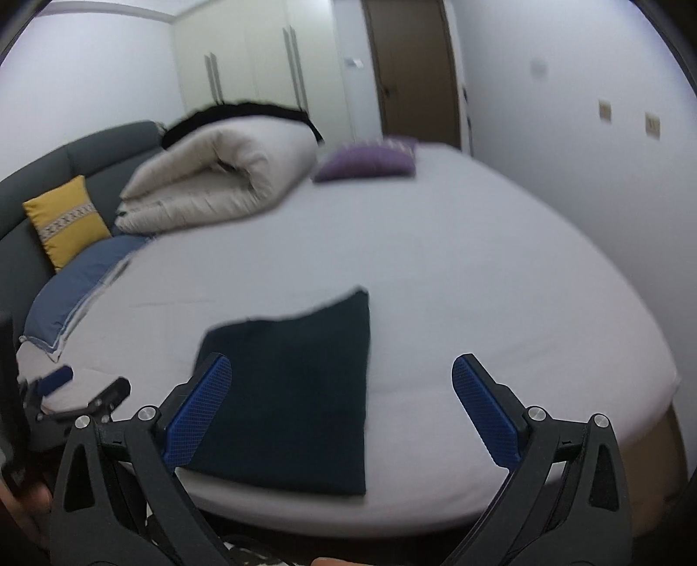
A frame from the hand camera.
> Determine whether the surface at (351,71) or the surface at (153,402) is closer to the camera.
The surface at (153,402)
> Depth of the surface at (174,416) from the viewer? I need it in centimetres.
6.5 cm
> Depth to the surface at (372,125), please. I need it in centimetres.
247.0 cm
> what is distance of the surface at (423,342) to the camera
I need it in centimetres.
38.8 cm
